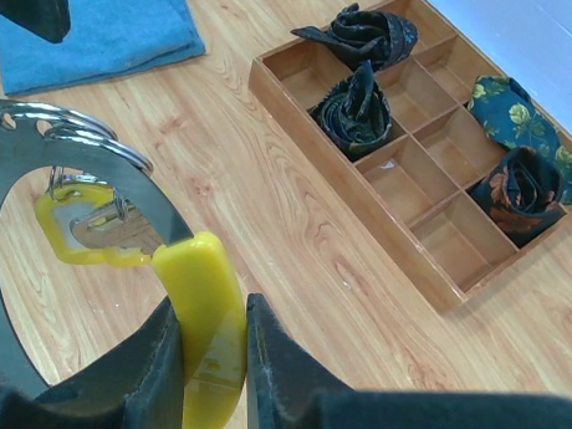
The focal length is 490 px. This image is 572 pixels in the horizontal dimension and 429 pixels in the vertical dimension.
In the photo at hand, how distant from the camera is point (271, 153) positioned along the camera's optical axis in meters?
0.562

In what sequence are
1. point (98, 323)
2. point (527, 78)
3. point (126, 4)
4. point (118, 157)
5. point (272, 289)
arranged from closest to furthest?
point (118, 157), point (98, 323), point (272, 289), point (126, 4), point (527, 78)

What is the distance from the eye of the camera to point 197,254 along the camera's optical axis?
0.100 metres

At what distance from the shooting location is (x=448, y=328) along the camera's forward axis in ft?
1.653

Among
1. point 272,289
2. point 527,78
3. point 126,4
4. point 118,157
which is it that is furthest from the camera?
point 527,78

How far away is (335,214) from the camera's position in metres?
0.541

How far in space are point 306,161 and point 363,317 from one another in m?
0.190

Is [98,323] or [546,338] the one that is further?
[546,338]

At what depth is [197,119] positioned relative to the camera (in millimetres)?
565

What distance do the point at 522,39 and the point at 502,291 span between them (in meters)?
0.340

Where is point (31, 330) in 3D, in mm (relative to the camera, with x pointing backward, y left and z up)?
(-419, 234, -106)

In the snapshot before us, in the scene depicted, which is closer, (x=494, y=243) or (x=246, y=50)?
(x=494, y=243)

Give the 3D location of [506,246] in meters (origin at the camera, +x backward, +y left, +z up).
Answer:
(-0.514, -0.224, -0.034)

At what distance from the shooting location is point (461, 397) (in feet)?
0.112

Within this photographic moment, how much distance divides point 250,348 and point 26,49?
583 millimetres

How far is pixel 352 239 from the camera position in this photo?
53.0cm

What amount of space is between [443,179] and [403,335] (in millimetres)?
174

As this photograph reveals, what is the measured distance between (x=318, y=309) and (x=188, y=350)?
0.400m

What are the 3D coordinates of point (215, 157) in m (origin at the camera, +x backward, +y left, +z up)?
(-0.546, 0.080, 0.064)

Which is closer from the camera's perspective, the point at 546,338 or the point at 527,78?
the point at 546,338

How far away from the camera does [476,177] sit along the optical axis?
59.6cm

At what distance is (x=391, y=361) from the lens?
0.476 metres

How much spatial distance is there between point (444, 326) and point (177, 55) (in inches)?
17.13
